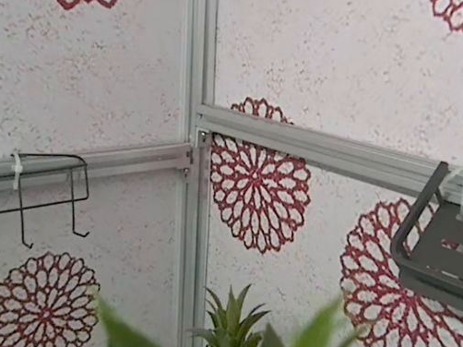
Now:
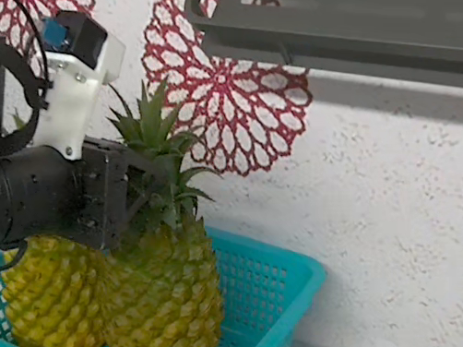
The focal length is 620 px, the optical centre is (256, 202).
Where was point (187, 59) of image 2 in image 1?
[381, 268]
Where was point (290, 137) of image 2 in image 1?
out of view
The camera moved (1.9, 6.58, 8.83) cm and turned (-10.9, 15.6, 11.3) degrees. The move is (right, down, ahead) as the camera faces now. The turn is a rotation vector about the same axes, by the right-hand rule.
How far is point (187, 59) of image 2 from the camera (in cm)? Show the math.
In image 1: (381, 268)
Lens distortion: small, but non-square pixels can throw off triangulation
Depth ≈ 68.4 cm
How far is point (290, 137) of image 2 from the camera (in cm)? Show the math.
In image 1: out of view, so can't triangulate
Depth ≈ 66.1 cm
